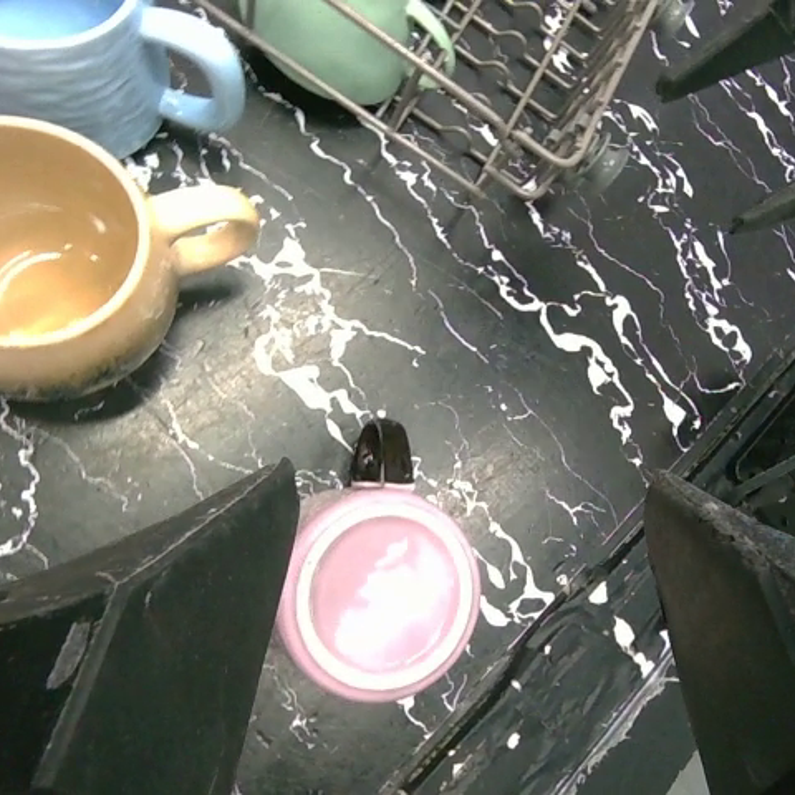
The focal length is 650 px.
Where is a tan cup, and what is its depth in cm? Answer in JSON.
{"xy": [73, 260], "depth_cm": 29.2}
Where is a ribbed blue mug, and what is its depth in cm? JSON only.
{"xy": [80, 65], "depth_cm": 25.2}
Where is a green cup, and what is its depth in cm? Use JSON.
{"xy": [327, 42], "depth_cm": 32.1}
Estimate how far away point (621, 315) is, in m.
0.42
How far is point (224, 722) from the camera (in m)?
0.11
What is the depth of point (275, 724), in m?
0.31
